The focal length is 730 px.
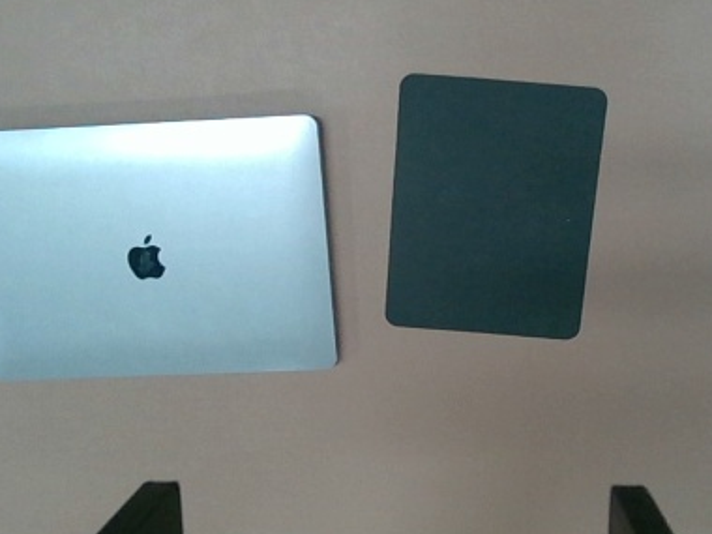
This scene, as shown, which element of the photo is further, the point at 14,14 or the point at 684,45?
the point at 14,14

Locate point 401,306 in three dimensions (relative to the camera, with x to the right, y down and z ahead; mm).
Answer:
(40, 33, 616)

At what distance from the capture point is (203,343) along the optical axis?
0.639 metres

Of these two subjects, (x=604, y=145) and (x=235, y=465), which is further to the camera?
(x=235, y=465)

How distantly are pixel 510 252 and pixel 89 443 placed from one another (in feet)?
1.347

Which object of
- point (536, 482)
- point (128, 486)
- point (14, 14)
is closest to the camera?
point (14, 14)

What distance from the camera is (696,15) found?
53.0 cm

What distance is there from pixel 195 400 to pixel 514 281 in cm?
29.6

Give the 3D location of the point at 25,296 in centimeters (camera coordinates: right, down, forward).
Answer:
(-27.7, 2.5, 64.7)

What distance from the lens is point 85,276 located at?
0.635 meters

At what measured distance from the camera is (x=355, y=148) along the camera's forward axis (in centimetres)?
58.8

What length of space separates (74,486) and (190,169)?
12.41 inches

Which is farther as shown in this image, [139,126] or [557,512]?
[557,512]

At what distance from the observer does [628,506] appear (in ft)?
0.455

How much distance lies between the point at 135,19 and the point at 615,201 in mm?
408

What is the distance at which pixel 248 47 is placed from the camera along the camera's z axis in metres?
0.580

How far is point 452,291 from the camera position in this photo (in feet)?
1.990

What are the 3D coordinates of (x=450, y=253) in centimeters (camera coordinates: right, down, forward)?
(7.9, -1.1, 59.8)

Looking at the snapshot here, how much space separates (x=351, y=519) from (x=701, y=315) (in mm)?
359

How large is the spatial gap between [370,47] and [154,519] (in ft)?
1.579

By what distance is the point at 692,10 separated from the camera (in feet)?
1.739

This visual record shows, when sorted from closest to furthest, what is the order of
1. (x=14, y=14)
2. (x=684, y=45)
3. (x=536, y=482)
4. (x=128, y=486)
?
(x=684, y=45) < (x=14, y=14) < (x=536, y=482) < (x=128, y=486)

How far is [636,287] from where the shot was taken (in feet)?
1.923
